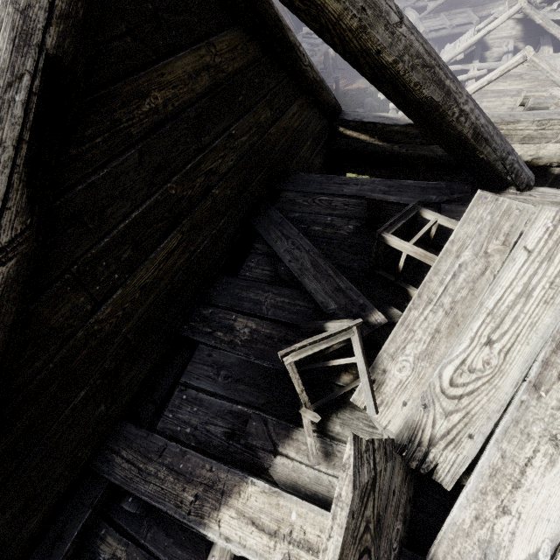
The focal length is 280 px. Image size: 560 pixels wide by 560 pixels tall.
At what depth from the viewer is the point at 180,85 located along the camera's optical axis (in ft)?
7.31

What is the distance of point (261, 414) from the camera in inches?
87.4

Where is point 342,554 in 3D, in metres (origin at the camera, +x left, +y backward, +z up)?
(-0.27, -1.20, -1.18)

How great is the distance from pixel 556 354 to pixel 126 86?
9.96 ft

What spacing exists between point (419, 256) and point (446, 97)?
1488 millimetres

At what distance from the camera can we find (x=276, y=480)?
1937 mm

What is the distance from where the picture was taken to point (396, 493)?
1.58 meters

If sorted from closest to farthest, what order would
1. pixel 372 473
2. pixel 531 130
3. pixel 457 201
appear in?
pixel 372 473 < pixel 457 201 < pixel 531 130

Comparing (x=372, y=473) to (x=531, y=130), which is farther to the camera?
(x=531, y=130)

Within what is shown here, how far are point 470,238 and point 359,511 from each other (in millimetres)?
1844

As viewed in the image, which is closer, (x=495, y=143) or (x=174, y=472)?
(x=174, y=472)

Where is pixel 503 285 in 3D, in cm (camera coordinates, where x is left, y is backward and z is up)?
(-141, -176, -4)

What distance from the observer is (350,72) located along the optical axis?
3425 cm

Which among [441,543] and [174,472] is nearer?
[441,543]

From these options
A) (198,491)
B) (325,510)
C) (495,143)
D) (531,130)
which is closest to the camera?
(325,510)

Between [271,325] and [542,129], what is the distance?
5720 millimetres

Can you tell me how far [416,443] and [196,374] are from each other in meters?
1.76

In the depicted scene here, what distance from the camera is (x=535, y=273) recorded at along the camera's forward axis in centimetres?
170

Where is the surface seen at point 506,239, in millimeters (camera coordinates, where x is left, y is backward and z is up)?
(-1548, -1916, 278)

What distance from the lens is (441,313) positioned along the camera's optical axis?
6.26 ft

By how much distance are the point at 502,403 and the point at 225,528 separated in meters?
1.83

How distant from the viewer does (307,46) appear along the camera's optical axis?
67.7ft

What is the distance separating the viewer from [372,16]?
77.4 inches
